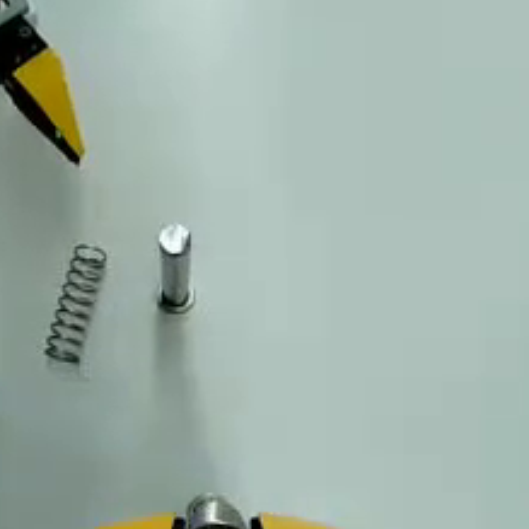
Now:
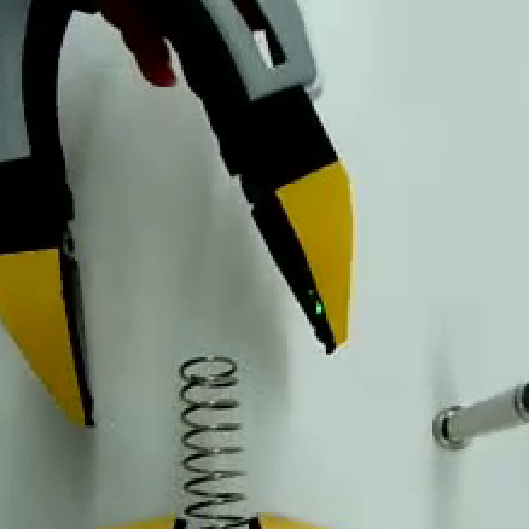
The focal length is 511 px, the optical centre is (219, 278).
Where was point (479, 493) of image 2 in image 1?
[205, 351]
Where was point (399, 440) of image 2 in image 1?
[127, 309]
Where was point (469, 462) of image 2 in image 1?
[193, 325]
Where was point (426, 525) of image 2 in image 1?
[156, 378]
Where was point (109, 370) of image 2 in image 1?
out of view
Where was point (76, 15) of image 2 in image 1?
out of view
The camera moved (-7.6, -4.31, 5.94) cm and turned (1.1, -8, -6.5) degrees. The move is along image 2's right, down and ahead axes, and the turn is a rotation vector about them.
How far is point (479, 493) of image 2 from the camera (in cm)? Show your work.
Match in image 1: (205, 351)
Lens distortion: too large to triangulate
Depth ≈ 16.0 cm
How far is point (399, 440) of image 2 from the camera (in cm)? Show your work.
Match in image 1: (127, 309)
Lens distortion: too large to triangulate
Depth ≈ 17.0 cm
